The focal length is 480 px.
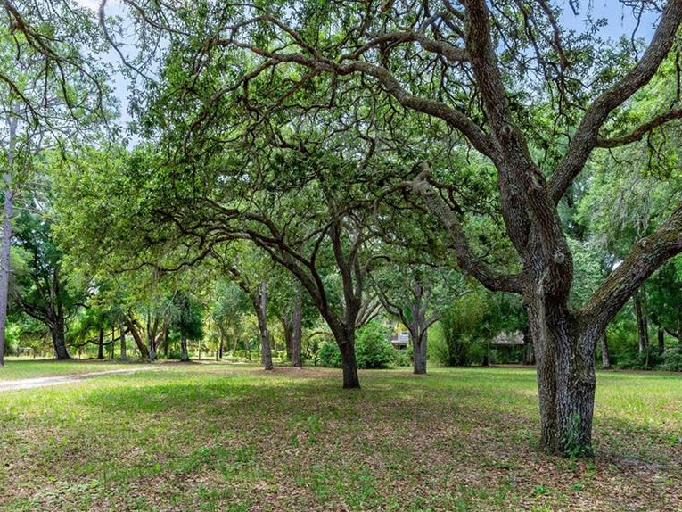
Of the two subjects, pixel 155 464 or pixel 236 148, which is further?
pixel 236 148

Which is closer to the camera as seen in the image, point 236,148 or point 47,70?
point 47,70

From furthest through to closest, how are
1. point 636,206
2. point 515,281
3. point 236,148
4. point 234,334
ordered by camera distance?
point 234,334 → point 636,206 → point 236,148 → point 515,281

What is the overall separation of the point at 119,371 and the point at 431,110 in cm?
2044

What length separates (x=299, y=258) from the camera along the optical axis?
13546mm

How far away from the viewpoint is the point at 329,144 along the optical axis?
1105 centimetres

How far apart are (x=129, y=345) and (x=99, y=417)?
48483mm

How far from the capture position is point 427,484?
5258 mm

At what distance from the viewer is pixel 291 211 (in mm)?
13295

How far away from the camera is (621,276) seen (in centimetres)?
651

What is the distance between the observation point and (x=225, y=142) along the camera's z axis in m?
9.06

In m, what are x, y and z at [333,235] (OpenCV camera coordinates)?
(-0.32, -0.39, 13.50)

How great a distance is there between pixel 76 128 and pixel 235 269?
316 inches

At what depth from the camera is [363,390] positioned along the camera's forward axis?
14.6m

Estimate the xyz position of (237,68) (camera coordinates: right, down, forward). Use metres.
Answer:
(-1.98, -3.28, 9.25)

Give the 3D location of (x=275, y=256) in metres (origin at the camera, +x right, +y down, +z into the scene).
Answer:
(-2.05, 0.16, 14.23)

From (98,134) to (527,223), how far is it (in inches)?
306

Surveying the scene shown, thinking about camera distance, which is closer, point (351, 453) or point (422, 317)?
point (351, 453)

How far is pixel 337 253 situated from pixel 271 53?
6.88 meters

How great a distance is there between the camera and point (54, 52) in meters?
7.96

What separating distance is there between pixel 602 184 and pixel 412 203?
53.1 feet

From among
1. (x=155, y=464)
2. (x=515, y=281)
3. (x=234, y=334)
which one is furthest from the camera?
(x=234, y=334)

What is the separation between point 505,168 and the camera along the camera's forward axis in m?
7.17
